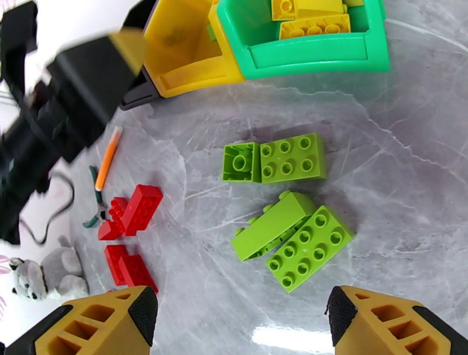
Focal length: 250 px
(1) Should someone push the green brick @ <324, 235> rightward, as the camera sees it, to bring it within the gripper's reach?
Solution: no
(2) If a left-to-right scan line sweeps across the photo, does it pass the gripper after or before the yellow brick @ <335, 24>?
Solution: before
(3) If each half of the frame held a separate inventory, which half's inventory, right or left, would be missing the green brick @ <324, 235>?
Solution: left
